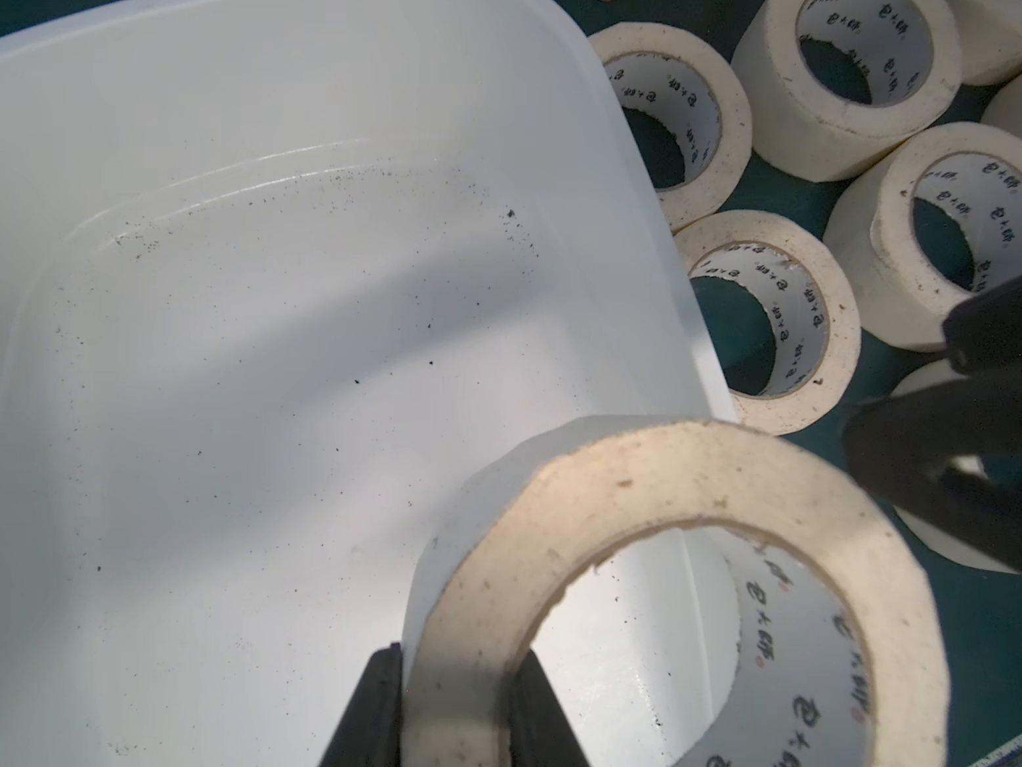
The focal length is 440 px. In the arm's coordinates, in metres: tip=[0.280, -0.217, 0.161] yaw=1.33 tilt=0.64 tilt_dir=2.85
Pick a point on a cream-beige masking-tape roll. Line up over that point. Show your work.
Cream-beige masking-tape roll: at (661, 477)
Going straight down, the gripper lands at: (467, 639)
Offset right in the picture ≈ 0.033 m
Offset up in the picture ≈ 0.032 m
Picture right, in the arm's axes = (cos(yaw), sin(yaw)) = (cos(1.33), sin(1.33)) = (0.238, 0.971)
Picture up, in the arm's axes = (-sin(yaw), cos(yaw)) = (-0.971, 0.238)
Move = offset right × picture right + offset up × picture up = 0.033 × (0.238, 0.971) + 0.032 × (-0.971, 0.238) = (-0.023, 0.040) m
New position = tip + move = (0.280, -0.217) + (-0.023, 0.040) = (0.257, -0.177) m
Length of the move = √((-0.023)² + 0.040²) = 0.046 m
Lined up to begin with (within 0.02 m)? 0.046 ≥ 0.02, so no
